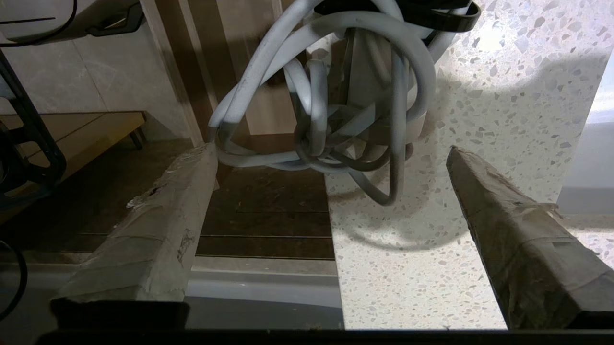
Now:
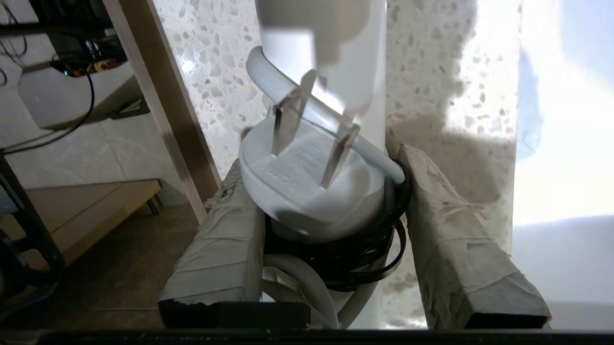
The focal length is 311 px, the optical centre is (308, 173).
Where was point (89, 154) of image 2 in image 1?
[64, 79]
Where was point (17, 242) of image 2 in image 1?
[13, 132]
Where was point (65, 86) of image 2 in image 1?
out of view
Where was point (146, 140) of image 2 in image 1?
[129, 67]
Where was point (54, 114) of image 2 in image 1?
[24, 22]
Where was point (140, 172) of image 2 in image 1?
[122, 103]
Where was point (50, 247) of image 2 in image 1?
[50, 143]
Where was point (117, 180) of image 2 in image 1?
[96, 110]
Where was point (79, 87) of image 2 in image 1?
out of view
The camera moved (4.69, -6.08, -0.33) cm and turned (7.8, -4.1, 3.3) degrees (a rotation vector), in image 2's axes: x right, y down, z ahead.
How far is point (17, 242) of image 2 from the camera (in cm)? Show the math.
In image 1: (13, 132)
Lens distortion: small
With the camera's turn undone = (13, 132) rotated by (-7.8, 4.1, -3.3) degrees = (53, 191)
Disparity in y = 191 - 242 = -51 px
Pixels from centre = 191 - 173 = 18 px
Depth = (focal length × move down - pixels from centre × move ahead) / disparity = (311 × (-6.08) - 18 × (-0.33)) / (-51) = (-1890.88 - (-5.94)) / (-51) = -1884.94 / (-51) = 37.0 cm
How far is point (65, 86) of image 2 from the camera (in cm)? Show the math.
In image 1: out of view, so can't triangulate
Depth by eye ≈ 83.8 cm
